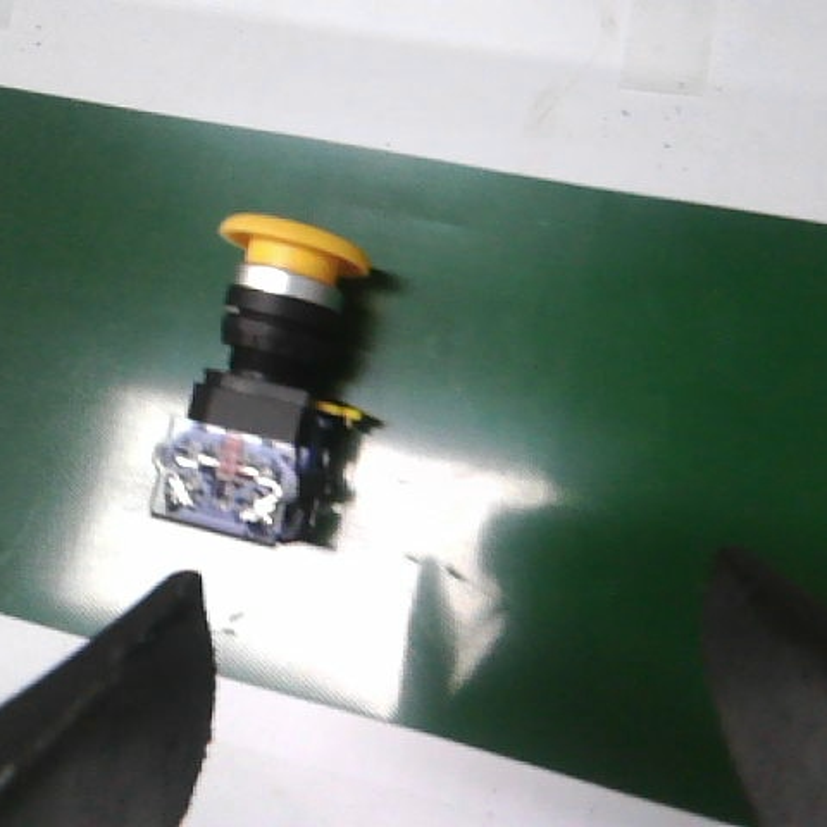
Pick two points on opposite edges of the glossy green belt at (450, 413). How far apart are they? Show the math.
Real size ≈ 14.9 cm
Endpoints: (400, 721), (490, 173)
Apparent size = √((490 − 400)² + (721 − 173)²) = 555 px
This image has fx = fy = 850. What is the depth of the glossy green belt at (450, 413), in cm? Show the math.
Depth = focal length × real size ÷ apparent size = 850 × 14.9 ÷ 555 = 22.8 cm
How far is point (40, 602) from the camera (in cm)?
23.4
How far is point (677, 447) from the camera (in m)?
0.221
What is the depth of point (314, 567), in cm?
22.7
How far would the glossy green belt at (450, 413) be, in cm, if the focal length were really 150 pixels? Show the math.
Depth = focal length × real size ÷ apparent size = 150 × 14.9 ÷ 555 = 4.0 cm
